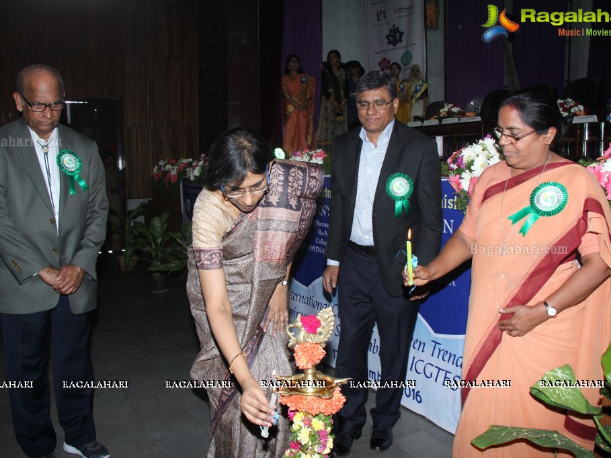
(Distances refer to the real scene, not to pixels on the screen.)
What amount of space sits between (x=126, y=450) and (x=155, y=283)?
327 cm

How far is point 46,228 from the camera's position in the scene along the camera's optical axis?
2.40 meters

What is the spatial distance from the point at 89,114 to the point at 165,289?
460cm

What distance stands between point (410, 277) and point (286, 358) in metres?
0.64

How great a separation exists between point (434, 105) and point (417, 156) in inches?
232

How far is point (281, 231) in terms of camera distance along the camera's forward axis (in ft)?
6.16

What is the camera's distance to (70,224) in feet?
8.10

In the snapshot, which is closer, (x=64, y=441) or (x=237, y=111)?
(x=64, y=441)

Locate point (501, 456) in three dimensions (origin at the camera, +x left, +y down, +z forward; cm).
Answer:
(-71, 83, 192)

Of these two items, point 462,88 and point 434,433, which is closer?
point 434,433

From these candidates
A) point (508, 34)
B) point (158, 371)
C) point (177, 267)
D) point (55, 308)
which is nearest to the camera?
point (55, 308)

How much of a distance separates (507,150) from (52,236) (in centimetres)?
199

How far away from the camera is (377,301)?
2.67 metres

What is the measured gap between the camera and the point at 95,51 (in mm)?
8772

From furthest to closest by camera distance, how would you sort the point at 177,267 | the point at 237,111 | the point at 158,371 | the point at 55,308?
the point at 237,111 > the point at 177,267 > the point at 158,371 > the point at 55,308

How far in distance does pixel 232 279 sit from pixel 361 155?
3.64 feet

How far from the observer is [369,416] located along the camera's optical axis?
3.12 m

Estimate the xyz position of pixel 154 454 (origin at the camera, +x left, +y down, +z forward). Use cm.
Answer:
(78, 116, 271)

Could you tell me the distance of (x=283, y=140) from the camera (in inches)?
350

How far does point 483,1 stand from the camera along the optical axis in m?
9.43

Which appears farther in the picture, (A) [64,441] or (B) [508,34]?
(B) [508,34]

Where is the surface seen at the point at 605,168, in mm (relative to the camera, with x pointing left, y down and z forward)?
(-1225, -249, 2163)

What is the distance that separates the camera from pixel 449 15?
9.18 metres
